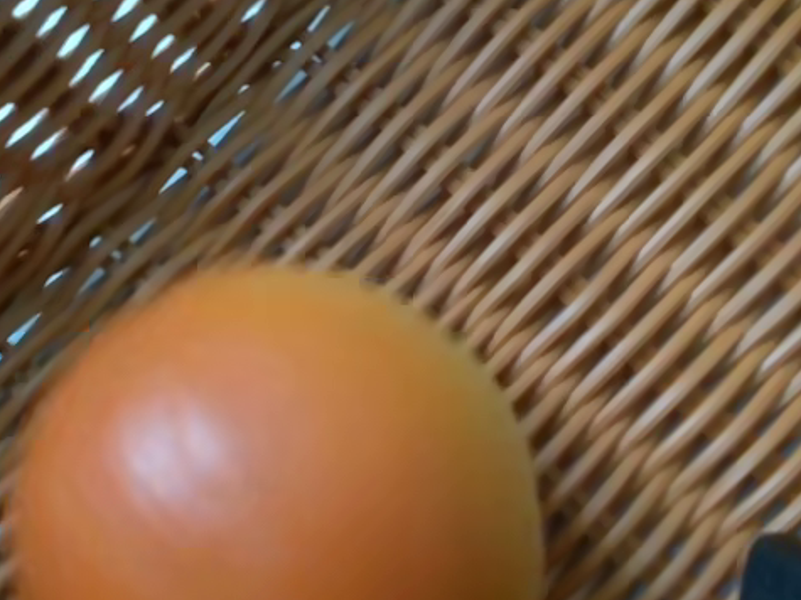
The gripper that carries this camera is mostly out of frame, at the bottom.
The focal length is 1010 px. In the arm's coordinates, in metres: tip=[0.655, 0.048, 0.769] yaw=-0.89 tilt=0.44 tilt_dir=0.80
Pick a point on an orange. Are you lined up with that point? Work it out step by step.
Orange: at (270, 491)
Where the gripper would land: (341, 572)
Offset right in the picture ≈ -0.007 m
Offset up in the picture ≈ 0.010 m
Picture right, in the arm's axes = (cos(yaw), sin(yaw)) = (cos(-0.89), sin(-0.89)) = (0.629, -0.777)
Picture up, in the arm's axes = (-sin(yaw), cos(yaw)) = (0.777, 0.629)
Move = offset right × picture right + offset up × picture up = -0.007 × (0.629, -0.777) + 0.010 × (0.777, 0.629) = (0.003, 0.012) m
New position = tip + move = (0.655, 0.048) + (0.003, 0.012) = (0.658, 0.060) m
Distance to move = √(0.003² + 0.012²) = 0.012 m
Lined up (within 0.02 m)? 0.012 < 0.02, so yes
